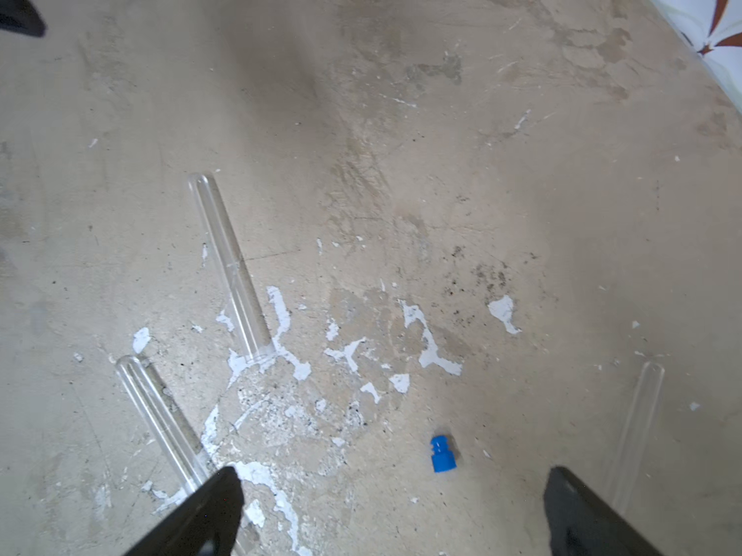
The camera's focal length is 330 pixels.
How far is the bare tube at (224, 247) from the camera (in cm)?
25.7
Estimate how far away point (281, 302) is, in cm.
25.6
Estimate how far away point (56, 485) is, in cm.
21.9
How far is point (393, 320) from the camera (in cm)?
25.9
